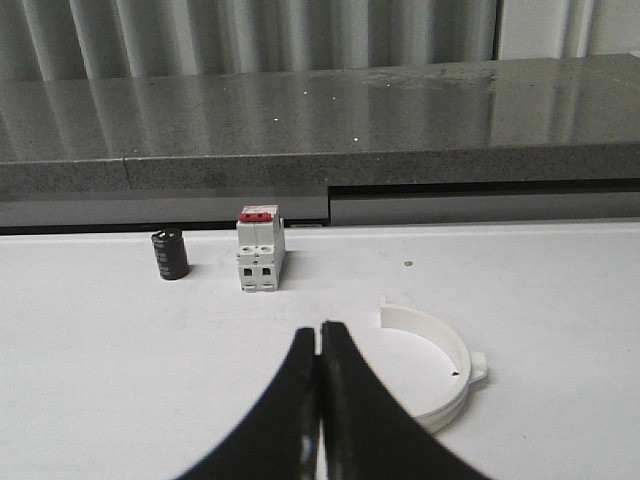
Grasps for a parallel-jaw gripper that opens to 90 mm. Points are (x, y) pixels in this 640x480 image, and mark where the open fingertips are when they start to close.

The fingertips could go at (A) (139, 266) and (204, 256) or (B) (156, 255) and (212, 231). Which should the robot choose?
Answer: A

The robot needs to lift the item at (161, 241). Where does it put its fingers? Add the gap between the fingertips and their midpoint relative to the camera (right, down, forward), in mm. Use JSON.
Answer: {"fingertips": [[140, 274], [201, 247]], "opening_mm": 71, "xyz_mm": [-148, 33, 507]}

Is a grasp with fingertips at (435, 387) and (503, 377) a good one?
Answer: Yes

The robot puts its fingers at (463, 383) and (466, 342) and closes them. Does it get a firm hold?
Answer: No

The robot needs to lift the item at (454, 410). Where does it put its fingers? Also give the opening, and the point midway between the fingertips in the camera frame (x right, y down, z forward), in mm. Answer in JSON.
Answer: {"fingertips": [[432, 353], [473, 348]], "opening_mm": 32, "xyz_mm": [105, 94, 381]}

